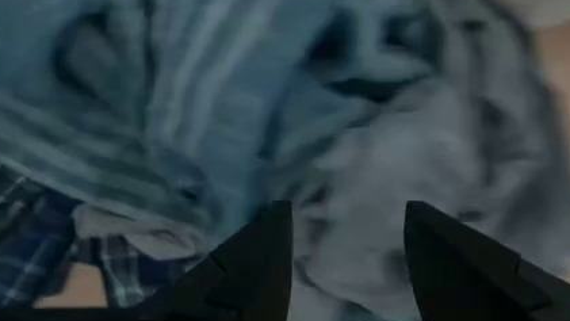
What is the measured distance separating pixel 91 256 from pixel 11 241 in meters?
0.049

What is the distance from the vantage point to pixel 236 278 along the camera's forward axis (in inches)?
2.64

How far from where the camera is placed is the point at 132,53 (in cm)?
22.4

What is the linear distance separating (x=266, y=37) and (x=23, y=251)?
0.723ft

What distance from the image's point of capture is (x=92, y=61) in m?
0.228

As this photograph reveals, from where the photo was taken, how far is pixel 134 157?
0.251 meters

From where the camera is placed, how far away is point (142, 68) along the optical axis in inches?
8.90

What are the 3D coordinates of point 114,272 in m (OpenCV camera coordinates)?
(-0.114, 0.075, 0.302)

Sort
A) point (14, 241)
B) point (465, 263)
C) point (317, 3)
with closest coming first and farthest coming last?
point (465, 263) → point (317, 3) → point (14, 241)

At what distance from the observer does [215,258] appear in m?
0.075

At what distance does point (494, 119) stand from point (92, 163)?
8.60 inches

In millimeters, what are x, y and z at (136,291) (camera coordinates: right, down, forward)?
(-98, 87, 298)

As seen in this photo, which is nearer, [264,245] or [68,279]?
[264,245]

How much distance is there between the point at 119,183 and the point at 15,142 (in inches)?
2.20

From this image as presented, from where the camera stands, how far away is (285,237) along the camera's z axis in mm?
87

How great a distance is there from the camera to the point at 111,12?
0.220 meters

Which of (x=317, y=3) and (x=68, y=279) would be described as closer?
(x=317, y=3)
